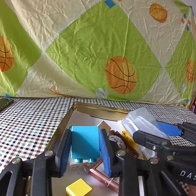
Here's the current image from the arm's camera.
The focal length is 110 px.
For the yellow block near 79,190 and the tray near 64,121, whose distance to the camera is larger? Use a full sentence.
Of the yellow block near 79,190 and the tray near 64,121, the one with the larger depth is the tray.
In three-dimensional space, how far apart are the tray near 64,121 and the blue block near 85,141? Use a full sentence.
Between the tray near 64,121 and the blue block near 85,141, the distance is 14.1cm.
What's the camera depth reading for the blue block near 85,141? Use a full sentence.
The distance between the lens and the blue block near 85,141 is 11.0cm.
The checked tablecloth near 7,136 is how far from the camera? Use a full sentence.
Along the camera's viewing axis, the checked tablecloth near 7,136 is 19.0cm out.
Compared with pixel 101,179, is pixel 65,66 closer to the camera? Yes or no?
no
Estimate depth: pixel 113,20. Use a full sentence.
Judging by eye, pixel 113,20 is 35.0cm from the camera.
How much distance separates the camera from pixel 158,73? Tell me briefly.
The estimated depth of pixel 158,73 from the camera is 48.0cm.
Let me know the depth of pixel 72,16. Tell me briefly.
The z-distance from the camera to pixel 72,16 is 31.2cm.
